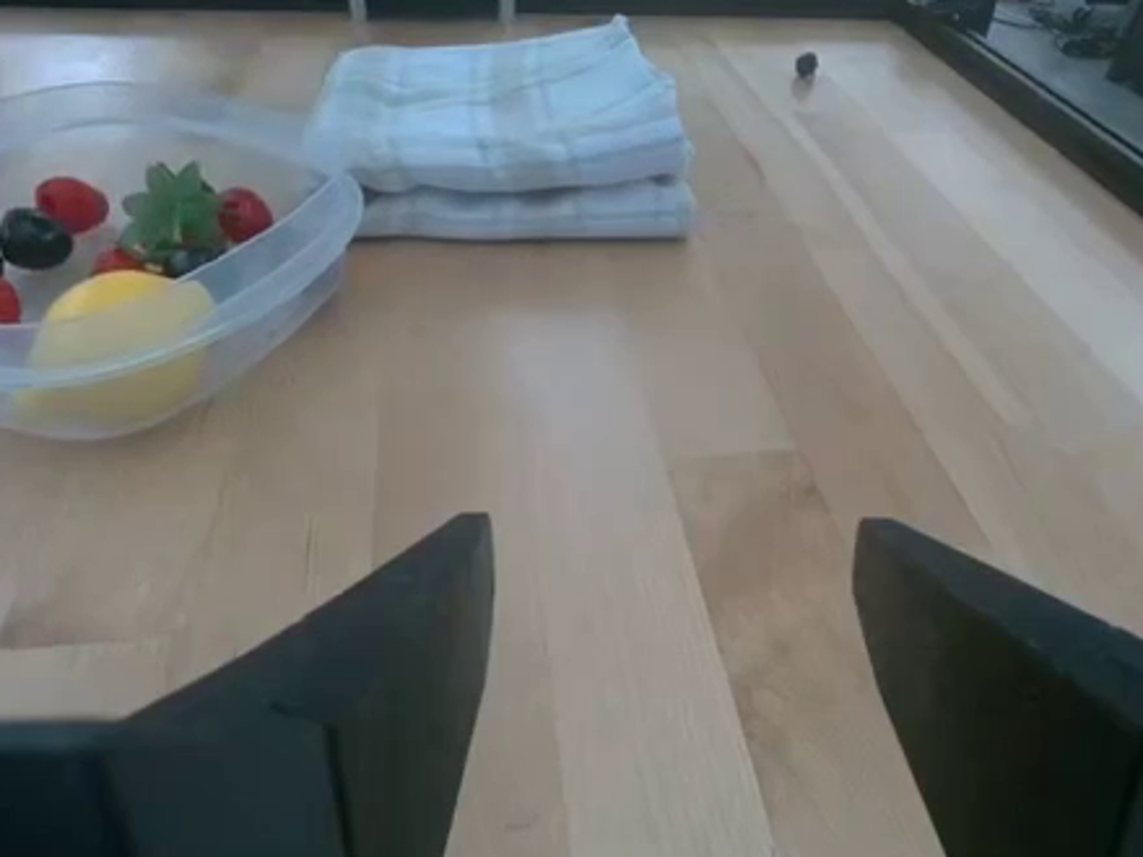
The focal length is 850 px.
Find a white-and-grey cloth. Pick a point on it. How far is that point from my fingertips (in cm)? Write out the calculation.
Where the fingertips would meet: at (672, 579), depth ≈ 10.9 cm
White-and-grey cloth: at (502, 141), depth ≈ 35.9 cm
Forward = object depth − fingertip depth = 35.9 − 10.9 = 25.0 cm
Right of the fingertips ≈ -4.8 cm
Down from the fingertips ≈ -14.3 cm
Distance = √(forward² + right² + down²) = √(25.0² + (-4.8)² + (-14.3)²) = 29.2 cm
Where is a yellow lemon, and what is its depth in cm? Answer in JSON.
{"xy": [128, 310], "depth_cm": 24.1}
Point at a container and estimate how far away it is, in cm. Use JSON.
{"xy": [151, 357], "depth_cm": 24.3}
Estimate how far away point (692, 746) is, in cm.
20.5
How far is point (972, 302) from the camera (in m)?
0.36
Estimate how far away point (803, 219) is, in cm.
40.5
